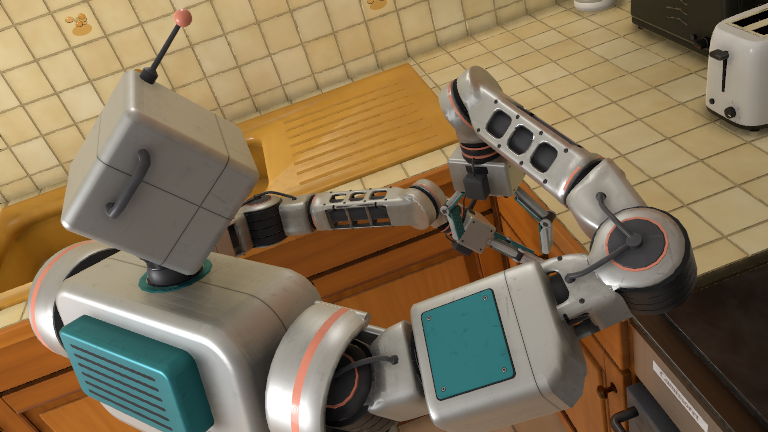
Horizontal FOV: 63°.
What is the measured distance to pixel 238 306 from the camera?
772 mm

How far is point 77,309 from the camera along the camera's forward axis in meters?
0.895

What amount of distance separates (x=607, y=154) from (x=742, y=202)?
0.967 ft

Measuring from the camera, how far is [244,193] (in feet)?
2.503

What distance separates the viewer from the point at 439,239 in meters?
1.590

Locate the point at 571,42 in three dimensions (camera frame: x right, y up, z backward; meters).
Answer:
(0.546, 0.506, -1.822)

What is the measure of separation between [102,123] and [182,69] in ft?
4.003

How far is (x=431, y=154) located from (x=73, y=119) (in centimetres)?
113.6

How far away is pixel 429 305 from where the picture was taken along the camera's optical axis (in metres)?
0.715

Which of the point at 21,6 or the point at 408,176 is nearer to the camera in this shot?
the point at 408,176

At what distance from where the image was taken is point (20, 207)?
1.895 meters

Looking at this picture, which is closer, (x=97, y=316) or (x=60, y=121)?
(x=97, y=316)

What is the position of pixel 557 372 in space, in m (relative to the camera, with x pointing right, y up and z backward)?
(0.171, -0.154, -0.615)

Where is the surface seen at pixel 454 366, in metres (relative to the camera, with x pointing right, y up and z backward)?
(0.075, -0.160, -0.663)

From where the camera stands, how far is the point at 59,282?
979 mm

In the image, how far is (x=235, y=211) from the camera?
0.773 metres

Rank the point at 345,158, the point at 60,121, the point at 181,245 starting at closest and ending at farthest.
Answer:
the point at 181,245, the point at 345,158, the point at 60,121

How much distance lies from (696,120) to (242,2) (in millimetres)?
1271

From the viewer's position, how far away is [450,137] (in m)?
1.547

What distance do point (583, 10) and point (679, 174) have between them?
0.946m

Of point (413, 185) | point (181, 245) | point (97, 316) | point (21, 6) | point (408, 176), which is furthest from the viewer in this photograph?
point (21, 6)

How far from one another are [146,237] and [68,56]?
1325mm
